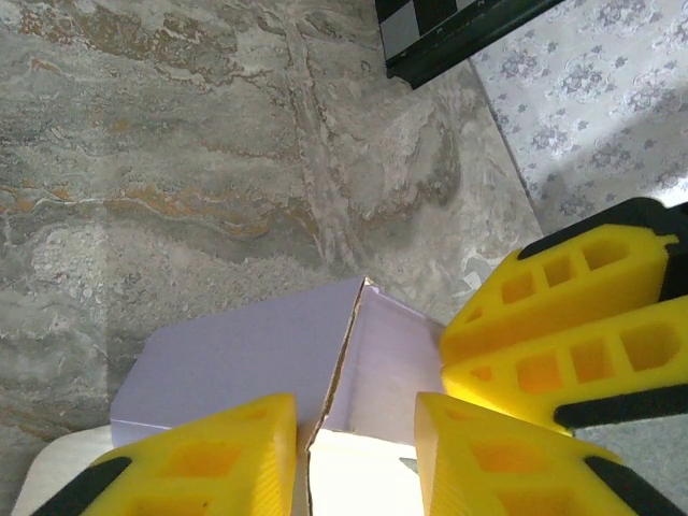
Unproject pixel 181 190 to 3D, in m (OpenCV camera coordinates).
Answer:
(-0.093, -0.037, 0.232)

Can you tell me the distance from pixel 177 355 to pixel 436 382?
0.364ft

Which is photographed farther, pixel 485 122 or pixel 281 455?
pixel 485 122

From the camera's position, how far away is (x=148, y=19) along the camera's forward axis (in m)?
0.240

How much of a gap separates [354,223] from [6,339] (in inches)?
8.71

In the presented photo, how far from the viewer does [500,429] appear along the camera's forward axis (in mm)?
72

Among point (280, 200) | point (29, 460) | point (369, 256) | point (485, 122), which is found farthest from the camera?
point (485, 122)

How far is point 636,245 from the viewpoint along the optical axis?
105 mm

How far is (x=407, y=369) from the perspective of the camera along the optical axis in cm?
12.0

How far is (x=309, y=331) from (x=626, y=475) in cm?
8.2

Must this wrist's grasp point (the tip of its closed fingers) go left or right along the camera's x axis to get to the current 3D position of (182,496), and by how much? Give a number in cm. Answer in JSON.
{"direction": "left", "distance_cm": 2.4}

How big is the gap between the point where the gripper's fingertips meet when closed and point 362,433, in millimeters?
13

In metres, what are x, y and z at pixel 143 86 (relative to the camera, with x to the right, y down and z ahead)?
(-0.113, -0.094, 0.229)

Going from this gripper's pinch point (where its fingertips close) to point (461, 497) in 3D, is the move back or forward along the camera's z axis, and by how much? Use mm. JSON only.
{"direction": "back", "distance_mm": 36}

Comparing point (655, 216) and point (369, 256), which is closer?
point (655, 216)

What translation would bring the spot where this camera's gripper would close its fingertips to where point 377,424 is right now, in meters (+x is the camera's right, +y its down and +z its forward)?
(0.006, 0.007, 0.014)

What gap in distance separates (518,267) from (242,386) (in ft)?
0.298

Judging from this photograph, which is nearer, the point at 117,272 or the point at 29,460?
the point at 29,460

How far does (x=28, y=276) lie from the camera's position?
6.91 inches

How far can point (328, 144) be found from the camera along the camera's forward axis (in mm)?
325

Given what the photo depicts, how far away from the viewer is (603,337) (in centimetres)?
9.3

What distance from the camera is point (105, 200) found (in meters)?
0.204

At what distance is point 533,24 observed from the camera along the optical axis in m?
0.570

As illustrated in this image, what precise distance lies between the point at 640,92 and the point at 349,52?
0.417 metres

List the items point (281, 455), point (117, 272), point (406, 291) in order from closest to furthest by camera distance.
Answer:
point (281, 455)
point (117, 272)
point (406, 291)

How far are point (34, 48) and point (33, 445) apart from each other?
0.579ft

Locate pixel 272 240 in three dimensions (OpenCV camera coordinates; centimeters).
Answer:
(-4.9, -1.2, 26.9)
